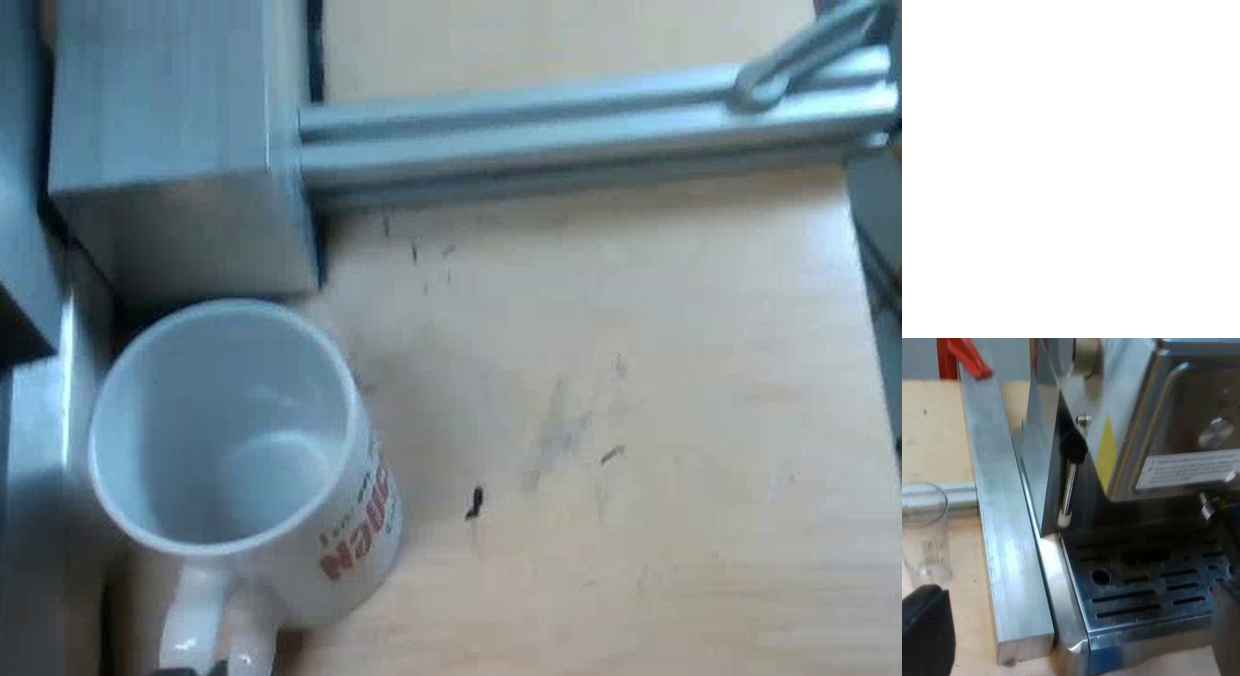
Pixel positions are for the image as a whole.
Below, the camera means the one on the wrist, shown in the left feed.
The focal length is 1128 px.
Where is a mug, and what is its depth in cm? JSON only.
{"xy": [234, 453], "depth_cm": 41.9}
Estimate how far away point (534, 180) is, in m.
0.471
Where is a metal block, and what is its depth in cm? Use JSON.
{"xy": [179, 149], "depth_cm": 39.6}
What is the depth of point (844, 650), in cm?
40.6
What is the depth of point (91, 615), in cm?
38.7
